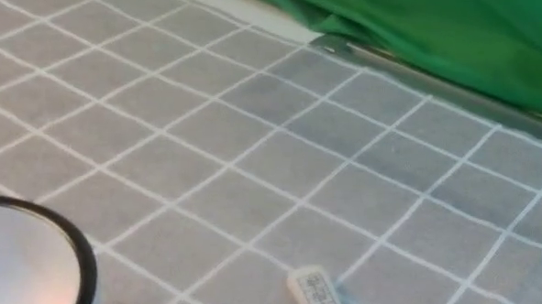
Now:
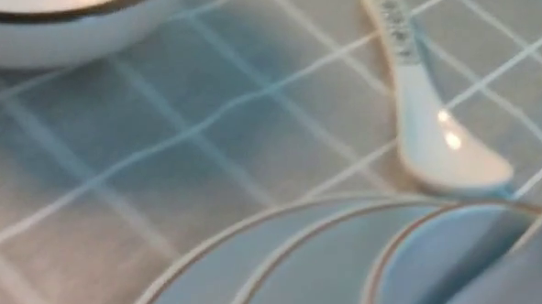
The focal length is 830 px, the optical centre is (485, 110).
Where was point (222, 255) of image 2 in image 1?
out of view
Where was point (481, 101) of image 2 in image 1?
out of view
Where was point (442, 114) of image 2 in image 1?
out of view
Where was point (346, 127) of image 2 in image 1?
out of view
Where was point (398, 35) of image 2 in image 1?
out of view
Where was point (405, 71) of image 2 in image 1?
out of view
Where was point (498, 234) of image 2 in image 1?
out of view
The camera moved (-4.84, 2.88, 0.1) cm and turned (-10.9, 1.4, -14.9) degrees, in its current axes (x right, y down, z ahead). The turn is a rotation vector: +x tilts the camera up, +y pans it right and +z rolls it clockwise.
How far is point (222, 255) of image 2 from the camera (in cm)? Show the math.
In image 1: out of view, so can't triangulate
Estimated depth ≈ 25.0 cm
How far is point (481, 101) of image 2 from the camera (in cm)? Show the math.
In image 1: out of view, so can't triangulate
Estimated depth ≈ 35.0 cm
